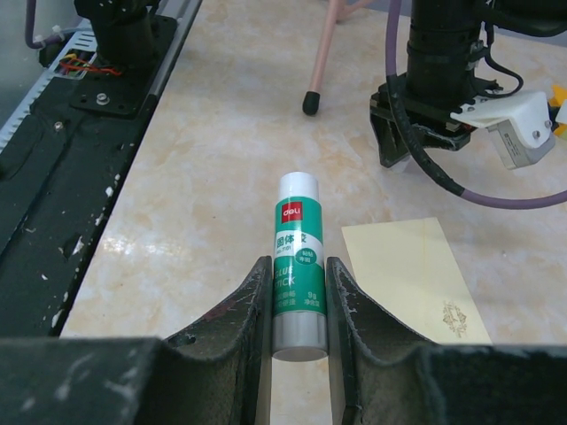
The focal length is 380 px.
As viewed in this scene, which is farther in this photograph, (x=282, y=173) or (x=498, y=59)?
(x=498, y=59)

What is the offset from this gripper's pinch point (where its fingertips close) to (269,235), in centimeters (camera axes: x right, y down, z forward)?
(-2.1, 0.1, 22.4)

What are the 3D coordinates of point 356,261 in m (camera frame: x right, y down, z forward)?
(0.070, 0.047, 0.364)

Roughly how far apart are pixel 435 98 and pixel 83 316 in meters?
0.340

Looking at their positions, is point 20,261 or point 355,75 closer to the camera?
point 20,261

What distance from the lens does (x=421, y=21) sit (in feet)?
0.951

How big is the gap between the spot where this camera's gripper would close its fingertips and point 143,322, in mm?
218

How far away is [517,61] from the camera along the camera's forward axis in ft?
1.966

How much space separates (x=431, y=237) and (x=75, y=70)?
44.9cm

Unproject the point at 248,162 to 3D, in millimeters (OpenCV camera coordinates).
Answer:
(-37, -54, 421)

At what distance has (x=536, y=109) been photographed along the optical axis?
272 mm

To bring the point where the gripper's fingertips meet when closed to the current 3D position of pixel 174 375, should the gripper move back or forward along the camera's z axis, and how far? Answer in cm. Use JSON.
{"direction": "back", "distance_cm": 10.7}

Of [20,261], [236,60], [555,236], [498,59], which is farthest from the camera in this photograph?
[498,59]

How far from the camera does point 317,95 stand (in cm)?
45.9

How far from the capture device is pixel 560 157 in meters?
0.480

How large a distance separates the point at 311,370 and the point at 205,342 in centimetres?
25.5

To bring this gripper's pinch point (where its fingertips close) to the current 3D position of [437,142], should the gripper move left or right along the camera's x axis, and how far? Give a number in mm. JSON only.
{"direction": "right", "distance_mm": 128}

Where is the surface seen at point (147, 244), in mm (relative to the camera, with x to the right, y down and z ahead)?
(-122, 29, 356)

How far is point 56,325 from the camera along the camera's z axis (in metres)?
0.311

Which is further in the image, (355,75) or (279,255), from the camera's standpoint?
(355,75)

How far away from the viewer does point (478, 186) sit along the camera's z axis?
1.427ft

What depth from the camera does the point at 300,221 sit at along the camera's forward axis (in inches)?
5.71

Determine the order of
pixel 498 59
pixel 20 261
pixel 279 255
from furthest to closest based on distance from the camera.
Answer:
1. pixel 498 59
2. pixel 20 261
3. pixel 279 255

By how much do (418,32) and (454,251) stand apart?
214 millimetres

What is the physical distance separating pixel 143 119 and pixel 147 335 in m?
0.244

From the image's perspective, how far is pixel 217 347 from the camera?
0.072 meters

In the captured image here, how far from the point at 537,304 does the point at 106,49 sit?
538 mm
